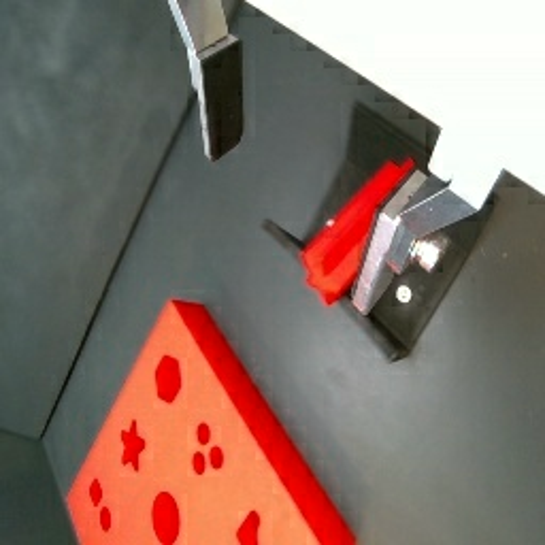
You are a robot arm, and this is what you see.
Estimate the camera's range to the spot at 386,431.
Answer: 27.1 cm
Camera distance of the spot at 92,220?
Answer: 42.6 cm
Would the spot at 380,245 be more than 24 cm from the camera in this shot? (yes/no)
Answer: no
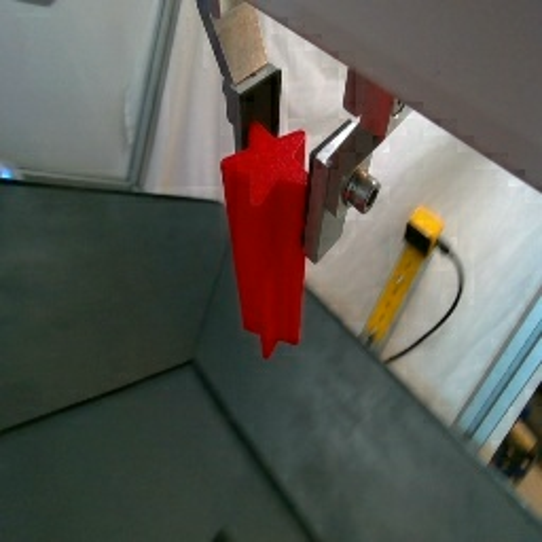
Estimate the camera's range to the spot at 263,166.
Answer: 12.4 cm
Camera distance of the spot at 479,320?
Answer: 50.4 cm
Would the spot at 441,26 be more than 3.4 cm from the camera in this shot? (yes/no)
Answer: yes
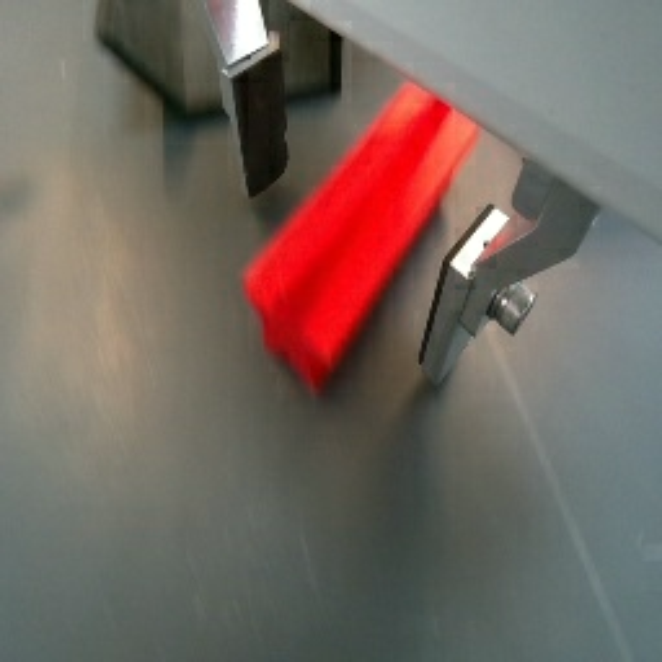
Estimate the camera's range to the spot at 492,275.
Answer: 9.5 cm
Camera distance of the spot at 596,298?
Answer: 15.1 cm
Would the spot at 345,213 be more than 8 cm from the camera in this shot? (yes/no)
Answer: yes
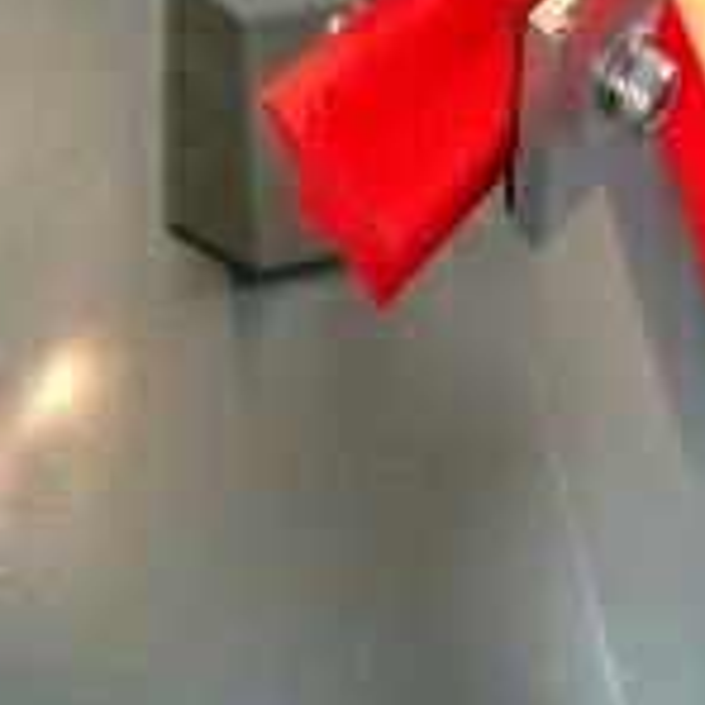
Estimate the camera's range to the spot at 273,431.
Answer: 28.4 cm
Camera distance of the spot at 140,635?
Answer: 25.8 cm
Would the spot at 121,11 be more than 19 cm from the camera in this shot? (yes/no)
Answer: yes
